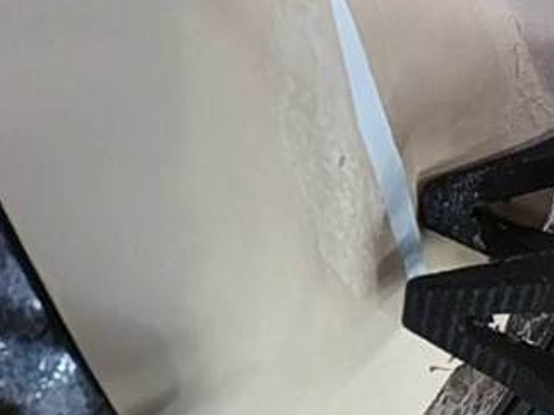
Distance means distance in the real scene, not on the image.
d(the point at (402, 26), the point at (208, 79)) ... 7.1 centimetres
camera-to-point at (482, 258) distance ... 19.6 centimetres
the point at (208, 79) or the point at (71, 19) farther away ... The point at (208, 79)
